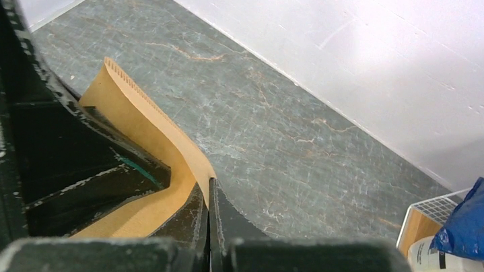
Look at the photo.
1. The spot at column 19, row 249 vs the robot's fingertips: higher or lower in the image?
lower
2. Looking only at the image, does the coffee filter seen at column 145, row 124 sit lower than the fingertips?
no
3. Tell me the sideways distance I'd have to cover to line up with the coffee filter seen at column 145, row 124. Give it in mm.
left 32 mm
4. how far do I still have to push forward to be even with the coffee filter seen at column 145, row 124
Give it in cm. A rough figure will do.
2 cm
